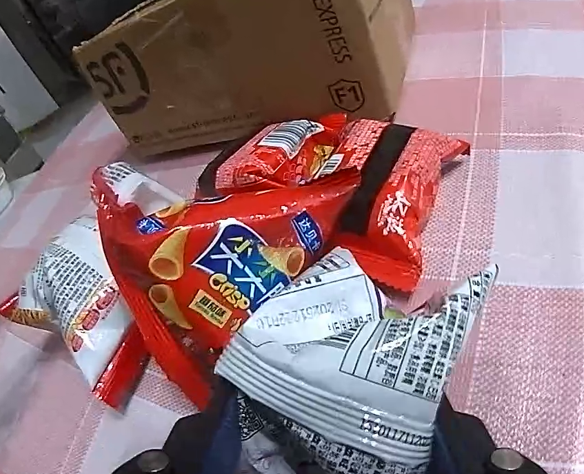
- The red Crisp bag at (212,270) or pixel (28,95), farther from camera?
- Pixel (28,95).
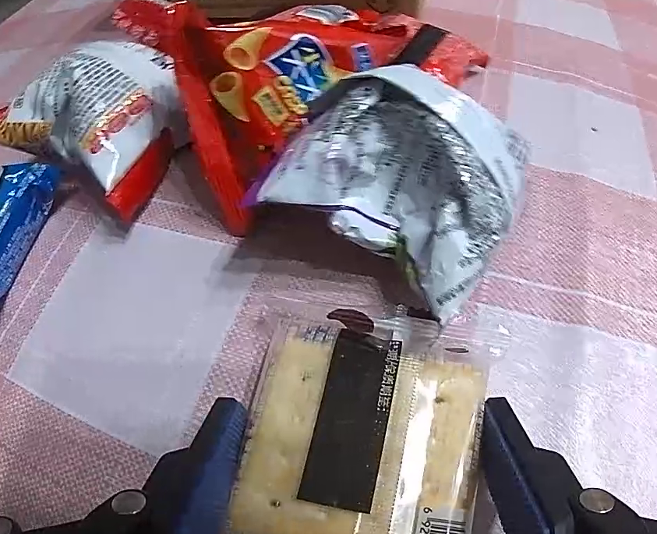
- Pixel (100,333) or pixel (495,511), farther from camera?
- Pixel (100,333).
